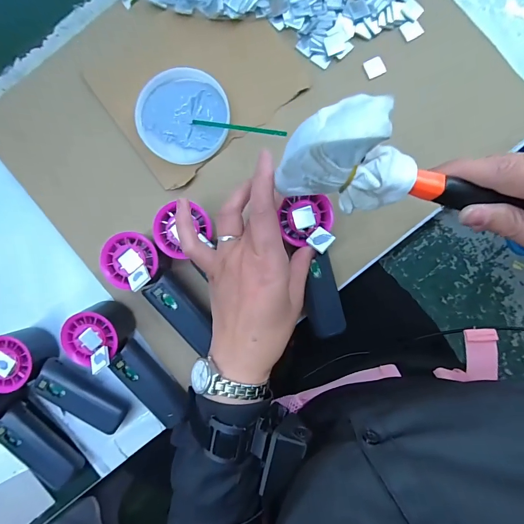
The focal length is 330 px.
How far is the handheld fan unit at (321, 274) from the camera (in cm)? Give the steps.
Opposite edges: (303, 195), (319, 337)
True size ≈ 14.3 cm
Apparent size = √((319 − 303)² + (337 − 195)²) = 143 px
Distance from the camera = focal length × true size / apparent size = 330 × 14.3 / 143 = 33.0 cm
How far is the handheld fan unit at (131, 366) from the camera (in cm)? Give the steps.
Opposite edges: (64, 322), (187, 409)
True size ≈ 16.1 cm
Apparent size = √((187 − 64)² + (409 − 322)²) = 151 px
Distance from the camera = focal length × true size / apparent size = 330 × 16.1 / 151 = 35.2 cm
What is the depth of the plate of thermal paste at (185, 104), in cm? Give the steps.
Opposite edges: (182, 67), (182, 165)
True size ≈ 10.7 cm
Apparent size = 165 − 67 = 98 px
Distance from the camera = focal length × true size / apparent size = 330 × 10.7 / 98 = 36.0 cm
